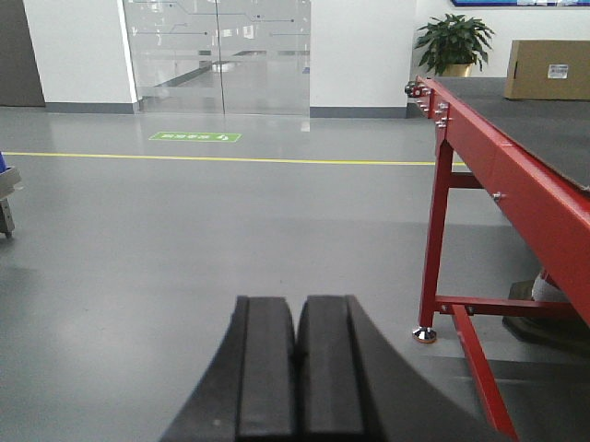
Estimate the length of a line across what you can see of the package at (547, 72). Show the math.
Actual size ~ 15.3 cm
Edges: (547, 41), (547, 99)
Size in pixels = 99 - 41 = 58 px
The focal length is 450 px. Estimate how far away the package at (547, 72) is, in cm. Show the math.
Depth = focal length * actual size / size in pixels = 450 * 15.3 / 58 = 118.7 cm
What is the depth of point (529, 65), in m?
1.257
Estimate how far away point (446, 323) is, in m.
1.587
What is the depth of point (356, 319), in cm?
10.6
